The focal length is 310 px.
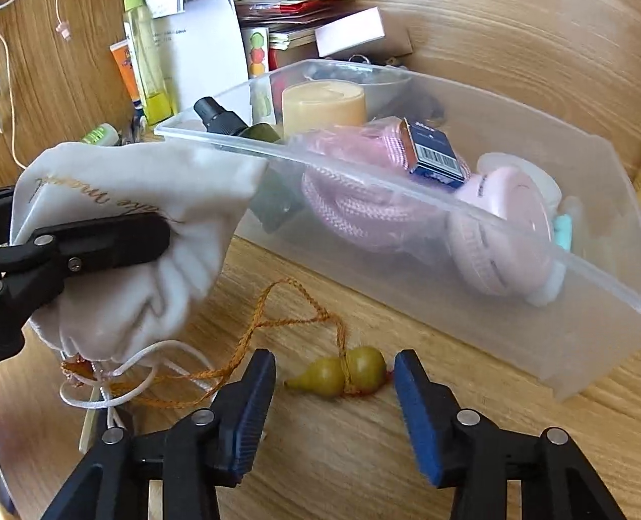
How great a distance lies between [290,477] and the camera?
0.10m

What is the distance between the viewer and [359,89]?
0.581ft

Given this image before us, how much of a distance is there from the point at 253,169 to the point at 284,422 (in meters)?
0.10

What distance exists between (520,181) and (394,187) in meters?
0.07

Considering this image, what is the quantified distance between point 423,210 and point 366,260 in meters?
0.04

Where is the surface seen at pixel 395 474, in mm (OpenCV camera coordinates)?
(29, 84, 99)

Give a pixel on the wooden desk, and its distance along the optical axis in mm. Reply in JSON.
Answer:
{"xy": [499, 511], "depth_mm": 39}

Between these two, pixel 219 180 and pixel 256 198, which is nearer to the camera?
pixel 219 180

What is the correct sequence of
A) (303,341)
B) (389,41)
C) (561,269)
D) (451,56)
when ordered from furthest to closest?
(451,56), (389,41), (303,341), (561,269)

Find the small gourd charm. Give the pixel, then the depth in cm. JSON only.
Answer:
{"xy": [337, 376], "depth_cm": 11.6}

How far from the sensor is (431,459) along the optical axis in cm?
6.4

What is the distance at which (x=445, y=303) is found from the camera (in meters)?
0.12

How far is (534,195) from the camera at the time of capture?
0.12 meters

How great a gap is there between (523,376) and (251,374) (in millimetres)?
125

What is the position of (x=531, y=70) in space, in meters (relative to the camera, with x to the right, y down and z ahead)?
(0.201, -0.192, 0.210)

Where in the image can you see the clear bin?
(605, 350)

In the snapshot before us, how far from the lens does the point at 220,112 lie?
16.3 centimetres

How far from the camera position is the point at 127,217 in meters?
0.09

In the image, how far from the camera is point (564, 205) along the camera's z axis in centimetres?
18.2

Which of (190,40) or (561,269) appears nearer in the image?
(561,269)
